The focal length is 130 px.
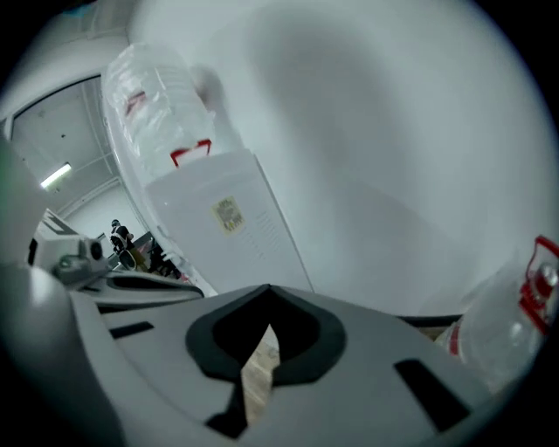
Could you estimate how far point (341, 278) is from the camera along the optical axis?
39.9 centimetres

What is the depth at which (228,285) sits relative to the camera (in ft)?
0.862

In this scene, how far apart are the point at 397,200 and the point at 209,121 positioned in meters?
0.455

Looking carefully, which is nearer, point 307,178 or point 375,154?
point 375,154

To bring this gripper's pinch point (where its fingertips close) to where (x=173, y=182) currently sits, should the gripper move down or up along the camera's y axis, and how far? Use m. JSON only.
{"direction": "up", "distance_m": 0.120}

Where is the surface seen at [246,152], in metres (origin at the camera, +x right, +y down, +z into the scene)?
(-0.079, -0.181, 0.311)

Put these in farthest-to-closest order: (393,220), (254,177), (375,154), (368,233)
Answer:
1. (254,177)
2. (368,233)
3. (393,220)
4. (375,154)

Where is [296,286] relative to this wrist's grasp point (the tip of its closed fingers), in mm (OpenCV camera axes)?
(78, 187, 352)

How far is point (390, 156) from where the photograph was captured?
17.5 centimetres

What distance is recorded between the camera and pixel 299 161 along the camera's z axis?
0.911 ft

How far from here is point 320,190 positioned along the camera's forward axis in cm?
28.7

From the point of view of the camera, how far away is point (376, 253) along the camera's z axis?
11.18 inches

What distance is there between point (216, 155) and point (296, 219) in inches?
10.23

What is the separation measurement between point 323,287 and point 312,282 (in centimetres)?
5.1

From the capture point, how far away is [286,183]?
0.327 meters

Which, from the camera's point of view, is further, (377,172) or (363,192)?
(363,192)

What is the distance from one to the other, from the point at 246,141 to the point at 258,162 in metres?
0.066

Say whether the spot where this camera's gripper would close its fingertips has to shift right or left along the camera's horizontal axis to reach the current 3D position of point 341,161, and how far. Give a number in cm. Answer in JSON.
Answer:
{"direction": "right", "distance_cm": 13.2}

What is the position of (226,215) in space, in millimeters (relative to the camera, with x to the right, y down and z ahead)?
(-106, -15, 264)

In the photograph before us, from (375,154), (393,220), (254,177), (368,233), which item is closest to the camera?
(375,154)

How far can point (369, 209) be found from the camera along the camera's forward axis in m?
0.247

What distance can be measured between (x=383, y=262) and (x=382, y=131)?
30.5 cm

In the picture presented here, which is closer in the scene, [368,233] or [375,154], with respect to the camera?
[375,154]

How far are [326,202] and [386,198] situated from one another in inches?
5.12

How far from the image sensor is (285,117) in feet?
0.772

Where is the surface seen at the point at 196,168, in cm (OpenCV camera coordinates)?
(-15.2, -10.0, 21.4)

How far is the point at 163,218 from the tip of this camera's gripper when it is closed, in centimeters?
19.8
